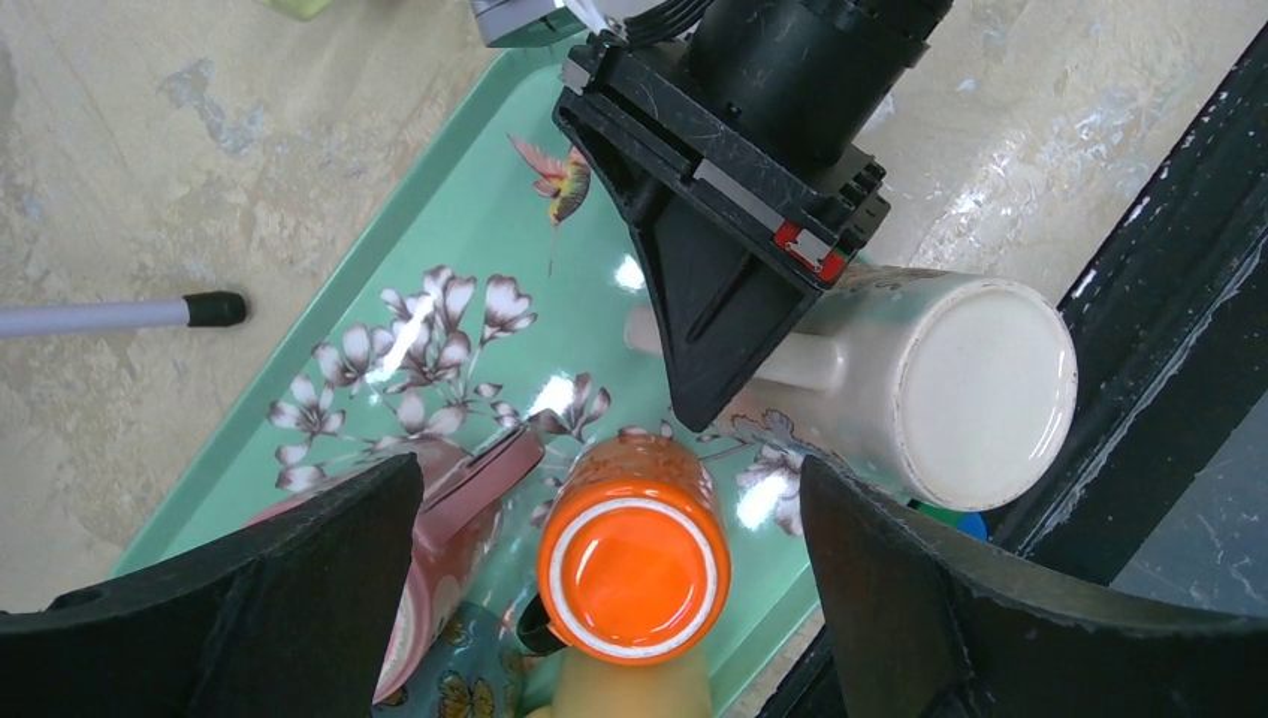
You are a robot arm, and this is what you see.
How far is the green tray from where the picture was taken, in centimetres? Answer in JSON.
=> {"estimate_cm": 34.3}
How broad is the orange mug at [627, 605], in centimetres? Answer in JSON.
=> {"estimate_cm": 7.9}
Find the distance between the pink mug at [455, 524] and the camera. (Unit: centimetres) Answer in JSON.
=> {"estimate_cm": 26.4}
